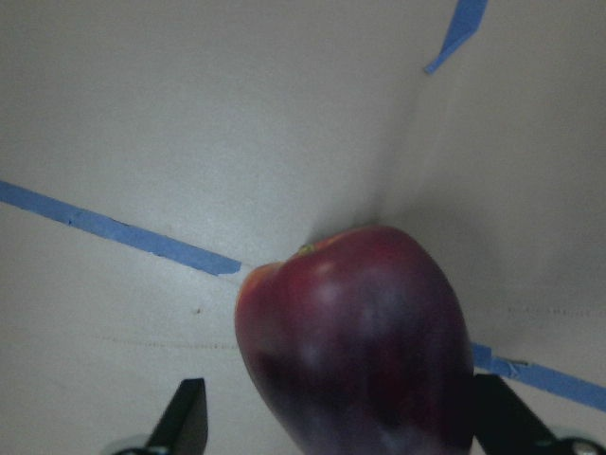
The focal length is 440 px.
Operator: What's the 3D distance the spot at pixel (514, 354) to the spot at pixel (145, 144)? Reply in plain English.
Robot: About 6.9 in.
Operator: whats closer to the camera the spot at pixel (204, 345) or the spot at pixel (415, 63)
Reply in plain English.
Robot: It looks like the spot at pixel (415, 63) is nearer.
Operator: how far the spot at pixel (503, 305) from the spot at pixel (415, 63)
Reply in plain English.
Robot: About 3.9 in, straight-line.
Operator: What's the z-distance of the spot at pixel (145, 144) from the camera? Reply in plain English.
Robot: Close to 7.3 in.
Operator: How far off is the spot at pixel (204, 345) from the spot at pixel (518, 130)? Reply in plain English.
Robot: I'd say 6.2 in.
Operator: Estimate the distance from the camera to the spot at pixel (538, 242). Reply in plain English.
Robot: It's roughly 6.5 in from the lens.
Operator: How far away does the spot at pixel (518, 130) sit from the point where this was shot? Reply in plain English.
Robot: Depth: 6.2 in.
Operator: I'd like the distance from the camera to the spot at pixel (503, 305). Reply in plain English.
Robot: 6.7 in.
